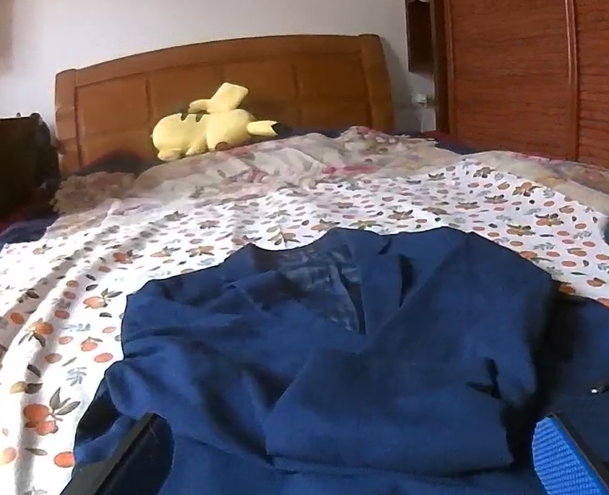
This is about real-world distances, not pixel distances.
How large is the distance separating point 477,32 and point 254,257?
133.5 centimetres

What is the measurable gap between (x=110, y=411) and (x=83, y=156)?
1642mm

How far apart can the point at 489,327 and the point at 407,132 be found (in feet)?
5.641

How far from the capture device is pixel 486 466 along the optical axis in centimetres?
18.9

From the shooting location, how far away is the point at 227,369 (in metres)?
0.316

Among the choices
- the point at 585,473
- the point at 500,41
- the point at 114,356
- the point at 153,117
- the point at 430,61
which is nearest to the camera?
the point at 585,473

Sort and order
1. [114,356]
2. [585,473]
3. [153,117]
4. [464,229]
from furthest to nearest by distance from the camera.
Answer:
[153,117] > [464,229] > [114,356] > [585,473]

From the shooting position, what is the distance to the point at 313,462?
22.8cm

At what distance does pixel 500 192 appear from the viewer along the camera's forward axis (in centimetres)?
82.9

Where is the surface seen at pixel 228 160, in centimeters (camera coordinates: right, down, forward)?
(-26.3, -30.2, 150.4)

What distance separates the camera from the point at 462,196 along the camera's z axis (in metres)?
0.861

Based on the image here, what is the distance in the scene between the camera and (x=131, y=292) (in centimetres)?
55.7

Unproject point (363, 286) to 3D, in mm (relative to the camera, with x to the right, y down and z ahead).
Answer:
(65, 43, 487)

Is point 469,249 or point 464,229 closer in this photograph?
point 469,249

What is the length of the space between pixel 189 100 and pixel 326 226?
1258mm

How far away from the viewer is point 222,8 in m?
1.765

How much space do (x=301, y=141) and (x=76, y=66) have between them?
3.587ft

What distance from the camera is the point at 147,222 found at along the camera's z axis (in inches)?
36.16

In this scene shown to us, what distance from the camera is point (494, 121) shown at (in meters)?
1.406

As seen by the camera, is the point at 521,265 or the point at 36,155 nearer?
the point at 521,265

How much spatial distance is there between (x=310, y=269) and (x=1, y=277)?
664 mm

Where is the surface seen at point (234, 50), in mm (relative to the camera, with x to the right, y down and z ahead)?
(-316, -849, 1778)

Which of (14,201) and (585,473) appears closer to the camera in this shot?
(585,473)
